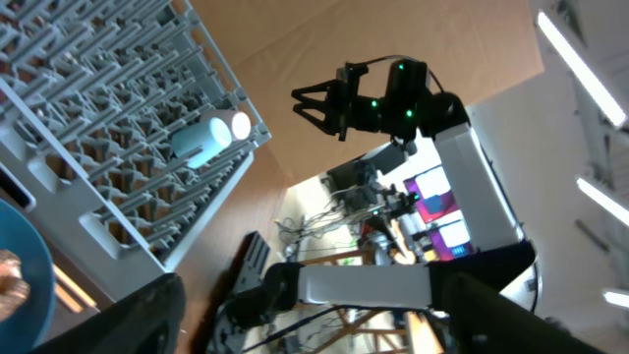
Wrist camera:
in gripper frame, up/down to the blue plate at <25, 325>? Should be 17.0 centimeters down.
What is the depth gap between the gripper fingertips and the blue plate at <25, 325>, along the approach direction only? Close to 12.3 centimeters.
How far to the side of the end effector does the blue plate at <25, 325> lie? Roughly 25.9 centimeters to the left.
